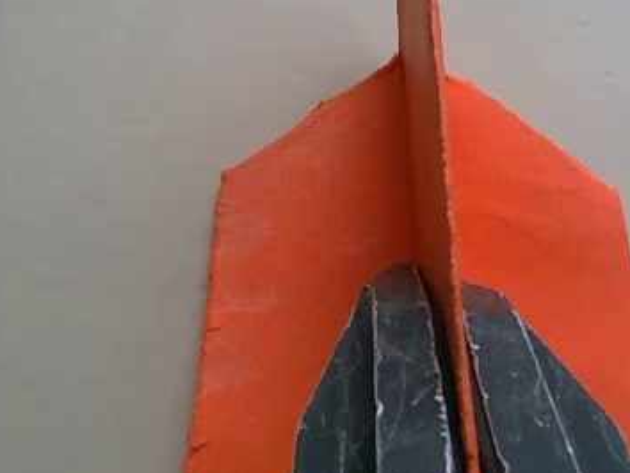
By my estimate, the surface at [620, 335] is 11.1cm from the camera.
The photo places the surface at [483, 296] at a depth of 7.9cm.
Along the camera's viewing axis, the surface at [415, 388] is 6.4cm out.
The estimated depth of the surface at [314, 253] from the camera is 11.4cm.
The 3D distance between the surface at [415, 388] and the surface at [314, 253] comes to 5.2cm.
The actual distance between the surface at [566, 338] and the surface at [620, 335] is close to 0.9cm.
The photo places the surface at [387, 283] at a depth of 7.9cm.
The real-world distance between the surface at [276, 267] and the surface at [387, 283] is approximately 3.6cm.
